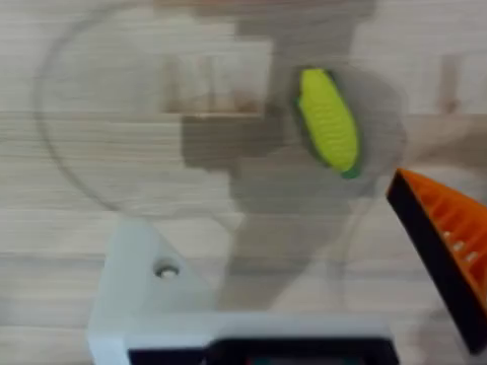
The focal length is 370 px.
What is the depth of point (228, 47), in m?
0.308
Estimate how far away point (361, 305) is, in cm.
35.4
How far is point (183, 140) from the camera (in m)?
0.327
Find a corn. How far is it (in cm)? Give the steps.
Pixel: (330, 118)
Opposite edges: (307, 68), (350, 177)
Size in pixels = sqrt((350 - 307)^2 + (177 - 68)^2) = 117 px
Actual size ≈ 10.0 cm
Depth = focal length * actual size / size in pixels = 370 * 10.0 / 117 = 31.6 cm
